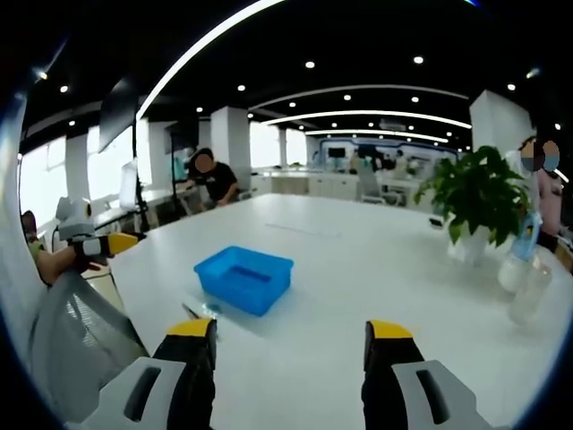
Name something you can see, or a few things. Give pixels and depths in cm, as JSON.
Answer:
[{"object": "tweezers", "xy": [190, 311], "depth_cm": 29.3}]

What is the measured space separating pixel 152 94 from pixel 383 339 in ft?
11.936

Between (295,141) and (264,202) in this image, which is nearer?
(264,202)

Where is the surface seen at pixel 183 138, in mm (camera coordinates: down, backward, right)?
(-943, -1565, -1084)

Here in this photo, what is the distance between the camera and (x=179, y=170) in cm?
166.7

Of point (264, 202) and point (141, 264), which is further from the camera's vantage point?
point (264, 202)

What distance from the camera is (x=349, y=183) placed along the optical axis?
2.581 metres

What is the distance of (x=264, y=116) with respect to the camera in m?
4.700

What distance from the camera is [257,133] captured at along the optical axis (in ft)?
16.424

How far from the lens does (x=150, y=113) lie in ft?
9.100

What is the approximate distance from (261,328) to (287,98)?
14.509 ft

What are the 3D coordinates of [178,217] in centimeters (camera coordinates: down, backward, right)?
(-16.1, -207.7, -136.8)

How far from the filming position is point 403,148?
4062mm

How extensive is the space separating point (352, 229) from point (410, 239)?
0.722ft

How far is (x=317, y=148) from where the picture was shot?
548.8 centimetres

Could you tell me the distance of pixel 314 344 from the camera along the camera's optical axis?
236 mm

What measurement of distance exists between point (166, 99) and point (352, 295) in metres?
4.267

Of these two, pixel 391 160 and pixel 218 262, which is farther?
pixel 391 160
